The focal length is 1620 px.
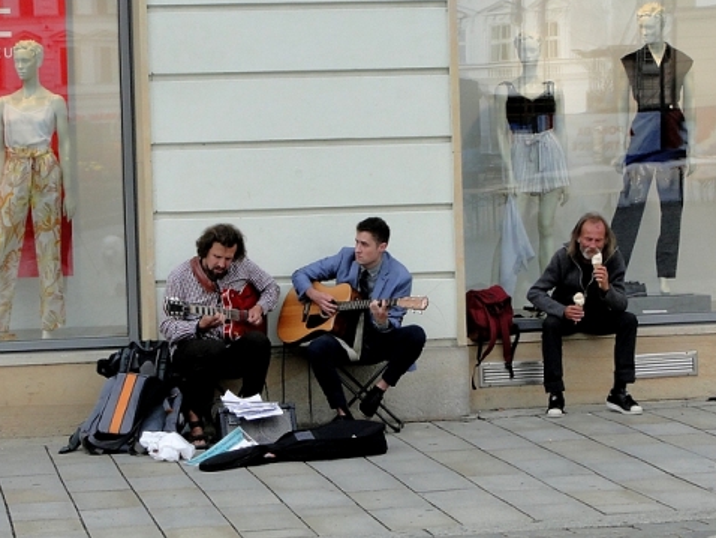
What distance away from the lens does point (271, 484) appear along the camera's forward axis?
26.8 feet

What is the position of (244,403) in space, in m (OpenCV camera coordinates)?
(-0.63, 0.75, 9.02)

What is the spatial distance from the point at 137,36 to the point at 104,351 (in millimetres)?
1911

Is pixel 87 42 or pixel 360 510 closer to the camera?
pixel 360 510

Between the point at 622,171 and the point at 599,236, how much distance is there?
4.04ft

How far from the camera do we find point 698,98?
11.3 m

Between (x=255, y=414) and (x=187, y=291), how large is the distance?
34.8 inches

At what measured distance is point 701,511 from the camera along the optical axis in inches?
292

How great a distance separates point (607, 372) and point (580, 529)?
3395 millimetres

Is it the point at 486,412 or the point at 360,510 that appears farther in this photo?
the point at 486,412

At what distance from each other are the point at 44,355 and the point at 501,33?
147 inches

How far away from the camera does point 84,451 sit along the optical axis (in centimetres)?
921

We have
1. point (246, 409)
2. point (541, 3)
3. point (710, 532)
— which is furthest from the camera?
point (541, 3)

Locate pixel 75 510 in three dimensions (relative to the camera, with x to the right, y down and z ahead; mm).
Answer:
(-1339, 1144, 7685)

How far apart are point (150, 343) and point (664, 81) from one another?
4151mm

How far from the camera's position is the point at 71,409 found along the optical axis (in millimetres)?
9692

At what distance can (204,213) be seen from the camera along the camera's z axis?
385 inches

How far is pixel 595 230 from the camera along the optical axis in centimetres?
1014

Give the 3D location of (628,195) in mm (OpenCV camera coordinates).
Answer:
(1876, -509, 11254)

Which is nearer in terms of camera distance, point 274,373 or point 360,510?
point 360,510

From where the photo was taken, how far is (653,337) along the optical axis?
10.6 m

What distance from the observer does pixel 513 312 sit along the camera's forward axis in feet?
34.7

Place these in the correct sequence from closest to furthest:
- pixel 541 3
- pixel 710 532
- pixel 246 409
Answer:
pixel 710 532 → pixel 246 409 → pixel 541 3
